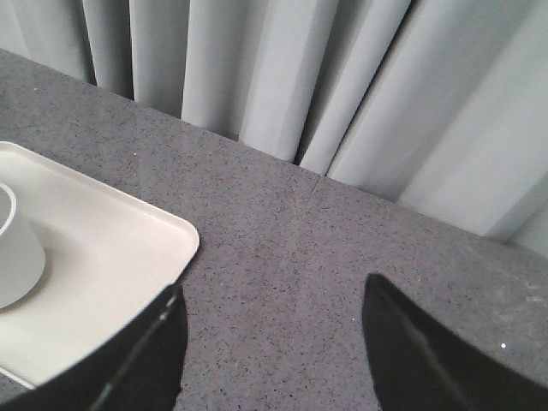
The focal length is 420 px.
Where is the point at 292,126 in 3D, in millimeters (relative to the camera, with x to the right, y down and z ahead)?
(29, -97, 588)

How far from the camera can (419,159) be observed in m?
0.598

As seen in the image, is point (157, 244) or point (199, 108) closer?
point (157, 244)

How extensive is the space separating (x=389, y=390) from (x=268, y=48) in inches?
19.63

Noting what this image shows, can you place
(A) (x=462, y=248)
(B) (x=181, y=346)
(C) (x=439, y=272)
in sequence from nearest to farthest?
(B) (x=181, y=346), (C) (x=439, y=272), (A) (x=462, y=248)

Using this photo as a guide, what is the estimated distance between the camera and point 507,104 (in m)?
0.498

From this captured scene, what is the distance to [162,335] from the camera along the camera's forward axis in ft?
0.292

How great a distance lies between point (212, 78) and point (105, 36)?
0.172 meters

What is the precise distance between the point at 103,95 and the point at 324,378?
0.511 metres

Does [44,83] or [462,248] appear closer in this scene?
[462,248]

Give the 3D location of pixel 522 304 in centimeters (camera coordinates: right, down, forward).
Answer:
(31.0, 13.4, 52.4)

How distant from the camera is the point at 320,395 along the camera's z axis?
403 mm

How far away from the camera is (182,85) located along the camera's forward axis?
0.669 m

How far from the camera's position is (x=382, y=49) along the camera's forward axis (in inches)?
18.82

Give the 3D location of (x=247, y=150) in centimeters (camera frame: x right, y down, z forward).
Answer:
(-3.5, -6.8, 62.7)

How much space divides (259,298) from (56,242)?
0.227 meters

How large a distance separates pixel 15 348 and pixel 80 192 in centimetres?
19.3

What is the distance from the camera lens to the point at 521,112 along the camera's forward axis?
0.492 metres

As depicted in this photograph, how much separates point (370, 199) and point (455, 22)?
25.1 cm

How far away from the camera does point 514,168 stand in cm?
52.3

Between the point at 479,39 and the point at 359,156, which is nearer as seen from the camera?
the point at 479,39

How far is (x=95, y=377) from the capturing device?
0.071 m

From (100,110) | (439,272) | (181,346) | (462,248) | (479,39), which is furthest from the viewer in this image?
(100,110)
